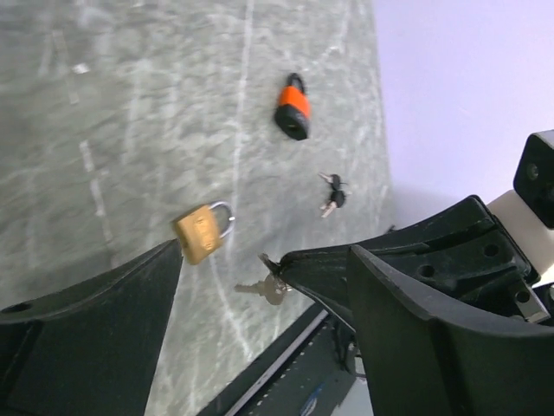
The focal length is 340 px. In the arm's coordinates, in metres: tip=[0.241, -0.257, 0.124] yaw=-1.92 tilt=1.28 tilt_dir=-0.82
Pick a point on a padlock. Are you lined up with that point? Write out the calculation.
Padlock: at (196, 229)
Going straight down, the gripper lands at: (117, 250)
Offset right in the picture ≈ 0.053 m
Offset up in the picture ≈ 0.017 m
Picture right, in the arm's axes = (cos(yaw), sin(yaw)) = (cos(-1.92), sin(-1.92)) = (-0.342, -0.940)
Picture up, in the arm's axes = (-sin(yaw), cos(yaw)) = (0.940, -0.342)
Move = offset right * picture right + offset up * picture up = 0.053 * (-0.342, -0.940) + 0.017 * (0.940, -0.342) = (-0.002, -0.056) m
Goal = tip + move = (0.241, -0.257) + (-0.002, -0.056) = (0.239, -0.313) m
Length of the move = sqrt((-0.002)^2 + (-0.056)^2) = 0.056 m
Lined up (within 0.02 m)? 0.056 >= 0.02, so no
